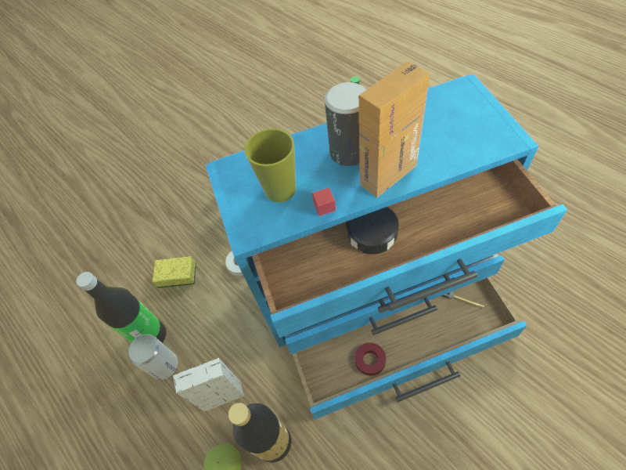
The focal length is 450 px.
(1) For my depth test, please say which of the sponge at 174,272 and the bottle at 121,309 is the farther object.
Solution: The sponge.
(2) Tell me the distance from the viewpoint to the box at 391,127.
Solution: 59.5 centimeters.
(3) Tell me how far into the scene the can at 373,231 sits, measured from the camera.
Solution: 72.2 centimeters.
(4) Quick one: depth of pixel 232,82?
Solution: 154.0 centimeters.
